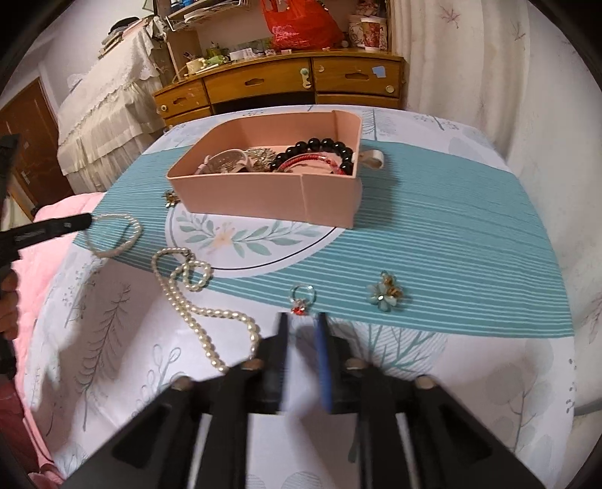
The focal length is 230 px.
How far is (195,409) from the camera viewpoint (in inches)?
2.27

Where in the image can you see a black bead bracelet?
(323,145)

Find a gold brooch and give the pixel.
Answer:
(171, 198)

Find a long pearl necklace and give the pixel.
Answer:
[197, 310]

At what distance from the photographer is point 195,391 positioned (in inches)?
2.45

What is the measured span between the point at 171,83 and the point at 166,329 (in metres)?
1.460

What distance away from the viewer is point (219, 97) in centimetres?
80.1

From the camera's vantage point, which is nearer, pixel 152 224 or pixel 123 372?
pixel 123 372

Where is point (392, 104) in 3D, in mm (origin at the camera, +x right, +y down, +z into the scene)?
(356, -602, 697)

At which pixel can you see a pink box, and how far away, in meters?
(263,196), 0.171 meters

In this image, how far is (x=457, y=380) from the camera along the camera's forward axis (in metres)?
0.101

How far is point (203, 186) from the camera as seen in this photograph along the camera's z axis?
177 millimetres

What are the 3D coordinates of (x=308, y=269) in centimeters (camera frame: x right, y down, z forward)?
(0.5, 0.7, 16.0)

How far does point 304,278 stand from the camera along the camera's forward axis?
15.6 centimetres

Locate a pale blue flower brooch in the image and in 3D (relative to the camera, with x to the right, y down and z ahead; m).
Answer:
(383, 295), at (0.049, 0.022, 0.130)

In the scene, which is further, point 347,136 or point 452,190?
point 347,136

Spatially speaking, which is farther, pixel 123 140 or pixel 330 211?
pixel 123 140

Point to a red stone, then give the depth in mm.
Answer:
[301,296], 148 mm

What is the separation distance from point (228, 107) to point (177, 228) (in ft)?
3.121

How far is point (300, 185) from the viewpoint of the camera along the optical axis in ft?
0.503

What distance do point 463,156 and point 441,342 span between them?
0.251m

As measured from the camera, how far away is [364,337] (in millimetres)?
128

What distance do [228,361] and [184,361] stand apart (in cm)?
3.4
